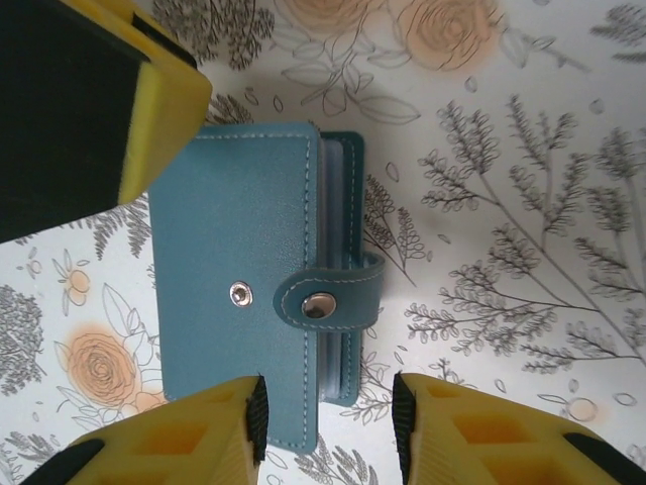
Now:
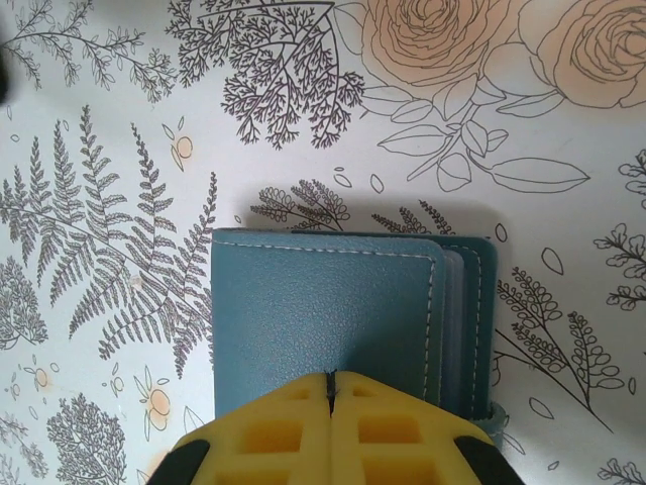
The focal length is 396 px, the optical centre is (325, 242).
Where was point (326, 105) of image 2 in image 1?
[243, 34]
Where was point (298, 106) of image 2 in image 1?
[219, 31]
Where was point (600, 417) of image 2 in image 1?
[409, 277]
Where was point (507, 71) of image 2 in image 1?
[377, 30]
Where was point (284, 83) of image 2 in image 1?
[208, 8]
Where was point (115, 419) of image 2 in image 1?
[31, 299]
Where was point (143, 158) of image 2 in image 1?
hidden
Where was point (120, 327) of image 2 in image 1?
hidden
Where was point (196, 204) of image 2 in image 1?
hidden
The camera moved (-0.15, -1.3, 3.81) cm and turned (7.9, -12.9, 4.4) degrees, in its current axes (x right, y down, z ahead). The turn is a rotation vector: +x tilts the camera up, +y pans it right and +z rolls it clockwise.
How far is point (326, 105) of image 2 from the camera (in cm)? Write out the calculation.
Same point in image 1: (243, 34)
Lens distortion: small
Corrected for the turn = (243, 34) rotated by (-7.9, 12.9, -4.4) degrees = (323, 106)
Disparity in x = 323 − 326 = -3 px, too small to triangulate
Depth by eye ≈ 11.4 cm
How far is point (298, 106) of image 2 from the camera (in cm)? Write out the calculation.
Same point in image 1: (219, 31)
Lens distortion: small
Corrected for the turn = (219, 31) rotated by (-7.9, 12.9, -4.4) degrees = (302, 107)
Disparity in x = 302 − 298 = 4 px, too small to triangulate
Depth by eye ≈ 11.8 cm
